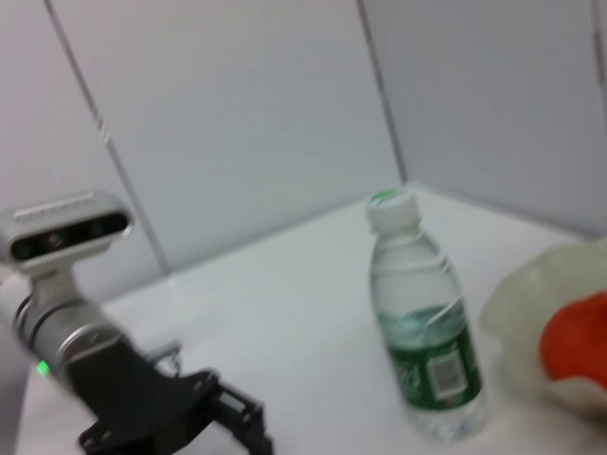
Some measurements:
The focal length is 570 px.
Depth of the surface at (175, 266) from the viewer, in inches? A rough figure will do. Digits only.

34

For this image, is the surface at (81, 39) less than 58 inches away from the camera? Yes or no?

Yes.

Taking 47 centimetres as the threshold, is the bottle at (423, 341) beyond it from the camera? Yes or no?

No.

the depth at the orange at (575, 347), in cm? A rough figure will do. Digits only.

37

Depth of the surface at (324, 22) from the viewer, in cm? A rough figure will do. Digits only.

82

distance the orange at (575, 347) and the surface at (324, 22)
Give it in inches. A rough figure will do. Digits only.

24

